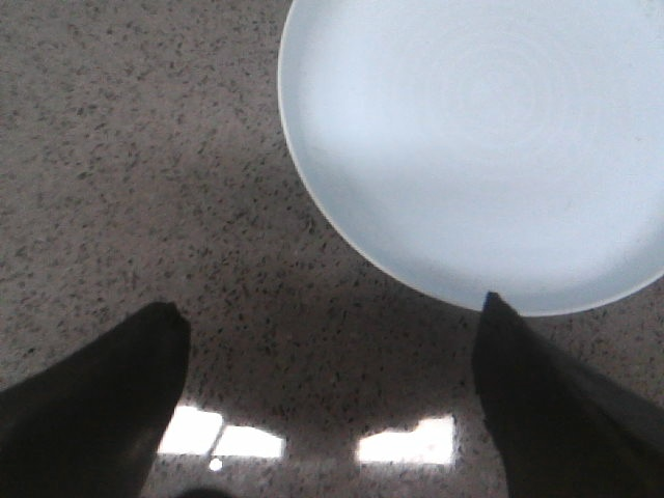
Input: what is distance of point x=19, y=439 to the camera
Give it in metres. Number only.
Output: 0.063
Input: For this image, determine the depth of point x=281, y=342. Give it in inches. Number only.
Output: 7.8
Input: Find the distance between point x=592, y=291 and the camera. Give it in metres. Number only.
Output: 0.202
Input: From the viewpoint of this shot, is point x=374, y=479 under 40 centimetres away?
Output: Yes
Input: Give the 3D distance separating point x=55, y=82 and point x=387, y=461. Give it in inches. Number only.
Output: 8.1
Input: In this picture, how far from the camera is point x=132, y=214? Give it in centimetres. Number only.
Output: 20.8
